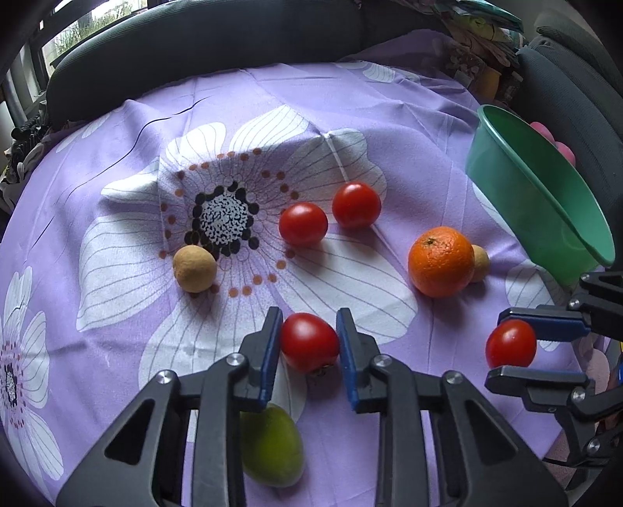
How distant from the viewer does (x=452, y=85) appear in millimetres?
334

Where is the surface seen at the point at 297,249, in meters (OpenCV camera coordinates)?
(-0.010, -0.004, 0.152)

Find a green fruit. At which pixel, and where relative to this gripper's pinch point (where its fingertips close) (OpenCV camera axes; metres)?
[273, 445], offset (-0.016, 0.041, -0.058)

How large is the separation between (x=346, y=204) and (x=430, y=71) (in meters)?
0.573

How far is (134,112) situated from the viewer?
22.1 cm

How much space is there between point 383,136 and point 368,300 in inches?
5.27

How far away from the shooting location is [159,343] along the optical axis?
10.2 centimetres

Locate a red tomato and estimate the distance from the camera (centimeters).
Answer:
(310, 341), 9.9 centimeters

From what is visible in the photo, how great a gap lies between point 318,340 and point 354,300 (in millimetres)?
44

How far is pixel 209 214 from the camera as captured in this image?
0.465ft

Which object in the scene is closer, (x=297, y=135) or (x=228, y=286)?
(x=228, y=286)

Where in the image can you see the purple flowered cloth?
(117, 156)

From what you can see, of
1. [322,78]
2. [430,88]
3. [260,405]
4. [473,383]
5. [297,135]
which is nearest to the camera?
[260,405]

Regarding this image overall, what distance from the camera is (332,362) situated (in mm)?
102

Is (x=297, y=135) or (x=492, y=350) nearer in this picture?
(x=492, y=350)

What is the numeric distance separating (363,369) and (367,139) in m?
0.166

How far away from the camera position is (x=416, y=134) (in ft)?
0.597

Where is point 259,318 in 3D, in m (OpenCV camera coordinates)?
(-0.030, 0.035, 0.128)

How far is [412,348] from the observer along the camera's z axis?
0.121m

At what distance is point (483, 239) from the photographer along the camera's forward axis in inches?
5.66
